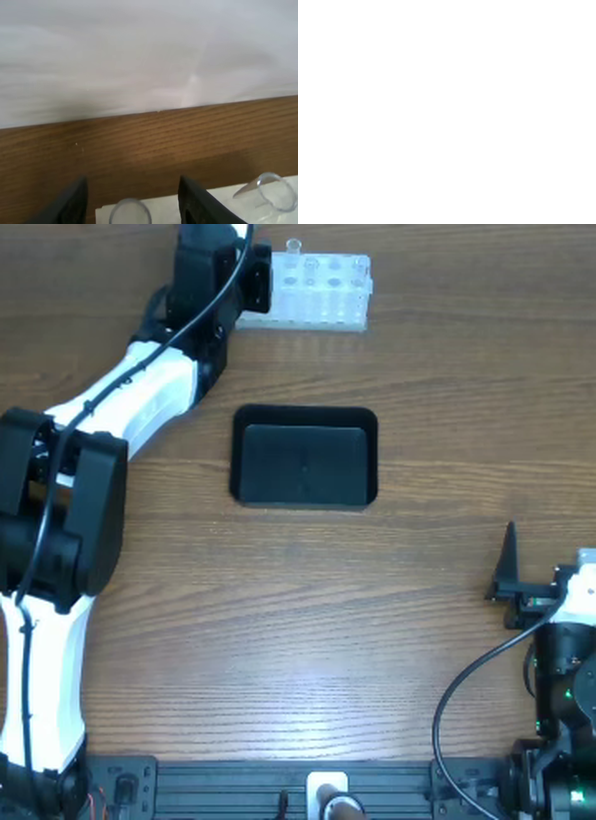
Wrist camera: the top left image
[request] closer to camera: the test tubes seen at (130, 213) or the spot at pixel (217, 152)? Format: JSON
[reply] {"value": "test tubes seen at (130, 213)"}
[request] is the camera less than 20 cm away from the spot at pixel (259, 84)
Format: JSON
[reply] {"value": false}
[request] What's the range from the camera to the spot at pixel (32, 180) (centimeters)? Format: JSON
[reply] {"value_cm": 20.8}
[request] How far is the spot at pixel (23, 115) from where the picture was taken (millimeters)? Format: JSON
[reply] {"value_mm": 242}
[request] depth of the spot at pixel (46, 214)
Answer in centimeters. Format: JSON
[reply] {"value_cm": 6.1}
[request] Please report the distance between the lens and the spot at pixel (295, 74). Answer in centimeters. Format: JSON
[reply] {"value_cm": 30.9}
